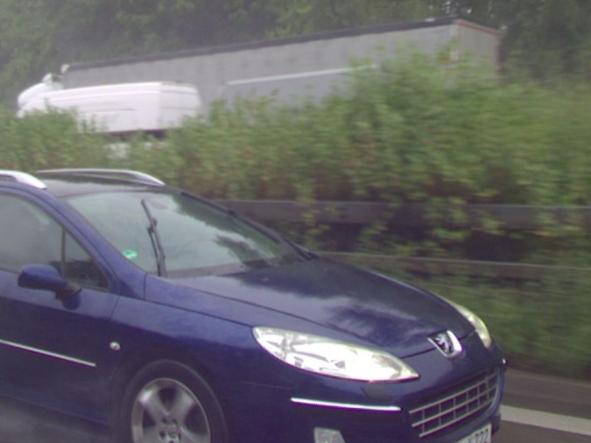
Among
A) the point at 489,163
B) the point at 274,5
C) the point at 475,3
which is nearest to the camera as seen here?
the point at 489,163

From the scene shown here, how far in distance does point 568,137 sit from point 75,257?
12.7 feet

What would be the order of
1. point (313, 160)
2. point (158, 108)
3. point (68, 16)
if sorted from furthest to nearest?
point (68, 16)
point (158, 108)
point (313, 160)

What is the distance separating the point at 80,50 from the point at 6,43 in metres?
7.97

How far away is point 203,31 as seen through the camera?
148 feet

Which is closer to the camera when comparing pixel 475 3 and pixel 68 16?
pixel 475 3

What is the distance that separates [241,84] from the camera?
19844 millimetres

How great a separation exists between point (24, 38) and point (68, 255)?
4275 cm

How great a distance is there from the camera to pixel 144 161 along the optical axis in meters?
10.6

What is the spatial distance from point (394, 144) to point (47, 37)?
39.6 m

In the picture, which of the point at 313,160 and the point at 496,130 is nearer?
the point at 496,130

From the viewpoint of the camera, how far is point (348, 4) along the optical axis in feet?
114

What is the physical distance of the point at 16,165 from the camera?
32.7 feet

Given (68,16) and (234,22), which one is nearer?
(234,22)

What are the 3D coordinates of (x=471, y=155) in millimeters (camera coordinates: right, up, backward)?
(1342, 514, -7101)

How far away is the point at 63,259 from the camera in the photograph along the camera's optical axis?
6164 millimetres

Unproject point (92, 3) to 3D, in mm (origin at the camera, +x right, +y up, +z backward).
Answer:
(-10164, 10553, -42072)

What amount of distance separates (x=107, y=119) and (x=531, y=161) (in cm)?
1561

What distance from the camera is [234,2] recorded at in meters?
39.7

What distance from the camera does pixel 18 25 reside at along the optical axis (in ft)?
151

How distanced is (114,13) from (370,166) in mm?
38146

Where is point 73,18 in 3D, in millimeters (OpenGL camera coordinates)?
(-11351, 10004, -42898)

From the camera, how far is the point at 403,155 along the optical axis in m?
7.19
